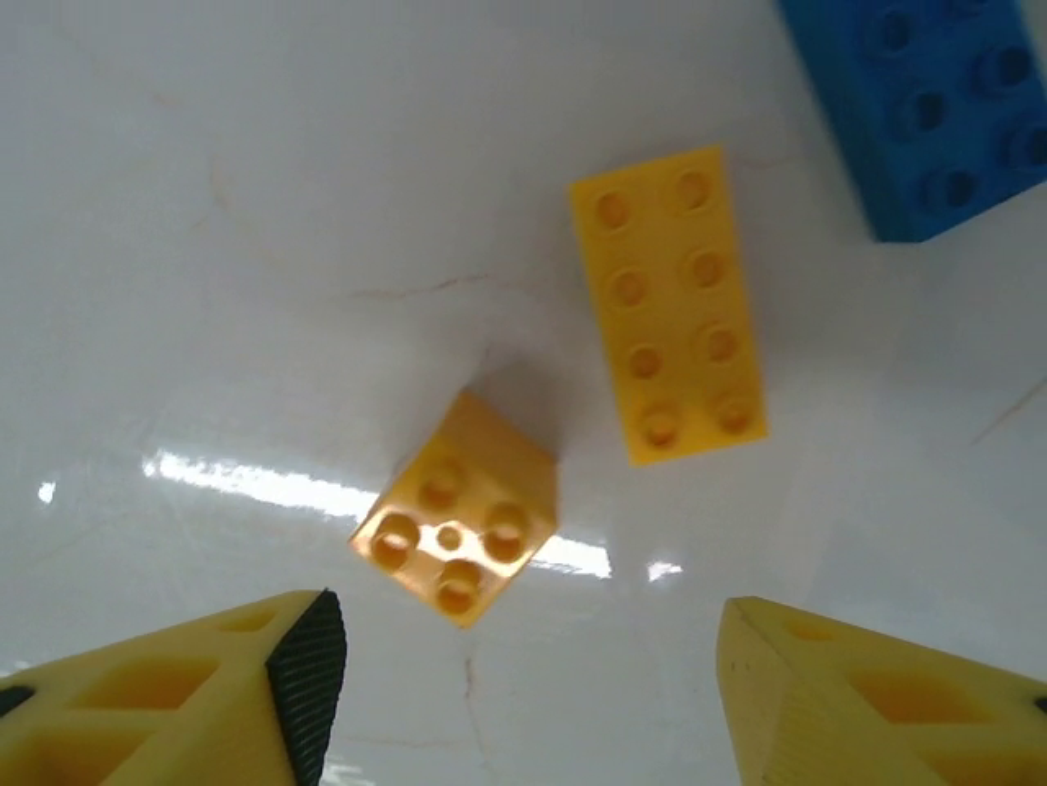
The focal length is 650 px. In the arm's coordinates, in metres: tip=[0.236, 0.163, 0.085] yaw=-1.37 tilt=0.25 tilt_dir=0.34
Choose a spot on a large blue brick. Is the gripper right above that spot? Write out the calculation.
Large blue brick: at (933, 107)
Where the gripper would land: (535, 523)
Gap right in the picture ≈ 0.076 m
Gap up in the picture ≈ 0.081 m
Picture right, in the arm's axes = (cos(yaw), sin(yaw)) = (cos(-1.37), sin(-1.37)) = (0.199, -0.980)
Picture up, in the arm's axes = (-sin(yaw), cos(yaw)) = (0.980, 0.199)
Move = gap right * picture right + gap up * picture up = 0.076 * (0.199, -0.980) + 0.081 * (0.980, 0.199) = (0.095, -0.058) m
Target = tip + move = (0.236, 0.163) + (0.095, -0.058) = (0.331, 0.105) m
Length of the move = sqrt(0.095^2 + (-0.058)^2) = 0.111 m
Lined up (within 0.02 m)? 0.111 >= 0.02, so no
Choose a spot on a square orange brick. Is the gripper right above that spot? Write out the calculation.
Square orange brick: at (455, 533)
Where the gripper would land: (535, 523)
Gap right in the picture ≈ -0.016 m
Gap up in the picture ≈ -0.003 m
Picture right, in the arm's axes = (cos(yaw), sin(yaw)) = (cos(-1.37), sin(-1.37)) = (0.199, -0.980)
Picture up, in the arm's axes = (-sin(yaw), cos(yaw)) = (0.980, 0.199)
Move = gap right * picture right + gap up * picture up = -0.016 * (0.199, -0.980) + (-0.003) * (0.980, 0.199) = (-0.006, 0.015) m
Target = tip + move = (0.236, 0.163) + (-0.006, 0.015) = (0.230, 0.178) m
Length of the move = sqrt((-0.006)^2 + 0.015^2) = 0.016 m
Lined up (within 0.02 m)? 0.016 < 0.02, so yes
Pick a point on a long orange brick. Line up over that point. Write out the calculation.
Long orange brick: at (668, 303)
Where the gripper would land: (535, 523)
Gap right in the picture ≈ 0.027 m
Gap up in the picture ≈ 0.041 m
Picture right, in the arm's axes = (cos(yaw), sin(yaw)) = (cos(-1.37), sin(-1.37)) = (0.199, -0.980)
Picture up, in the arm's axes = (-sin(yaw), cos(yaw)) = (0.980, 0.199)
Move = gap right * picture right + gap up * picture up = 0.027 * (0.199, -0.980) + 0.041 * (0.980, 0.199) = (0.046, -0.018) m
Target = tip + move = (0.236, 0.163) + (0.046, -0.018) = (0.282, 0.145) m
Length of the move = sqrt(0.046^2 + (-0.018)^2) = 0.049 m
Lined up before moving (within 0.02 m)? 0.049 >= 0.02, so no
